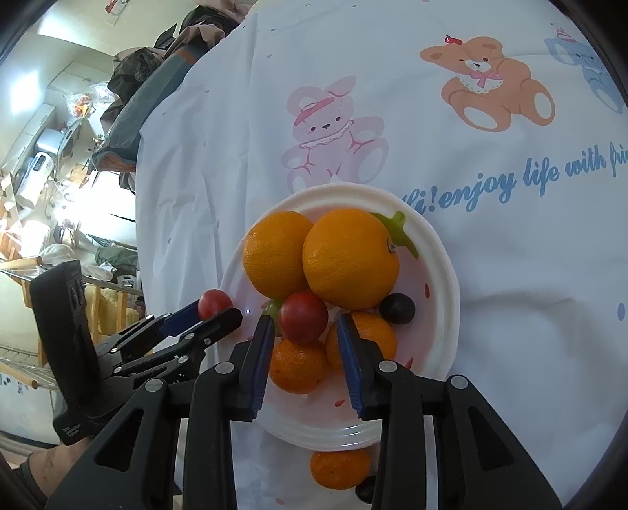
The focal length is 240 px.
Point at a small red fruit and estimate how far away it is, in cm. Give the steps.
Pixel: (303, 317)
Opposite edges: (281, 306), (325, 330)
Size in pixels = √((325 - 281)² + (330 - 306)²) = 50 px
True size ≈ 3.1 cm
Distance = focal length × true size / size in pixels = 240 × 3.1 / 50 = 14.9 cm
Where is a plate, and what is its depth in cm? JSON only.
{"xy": [440, 251], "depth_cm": 12.4}
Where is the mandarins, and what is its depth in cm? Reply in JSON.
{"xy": [298, 367], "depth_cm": 14.3}
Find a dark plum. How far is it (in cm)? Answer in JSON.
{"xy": [397, 308], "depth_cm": 13.5}
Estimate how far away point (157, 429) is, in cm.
4.5
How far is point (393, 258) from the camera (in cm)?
13.2
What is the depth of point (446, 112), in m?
0.137
